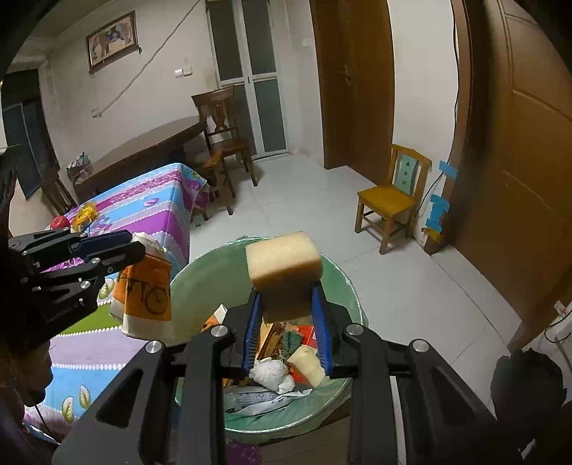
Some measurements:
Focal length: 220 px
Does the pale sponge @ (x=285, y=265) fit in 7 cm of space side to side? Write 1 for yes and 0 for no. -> 1
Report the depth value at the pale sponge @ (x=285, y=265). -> 11.0 cm.
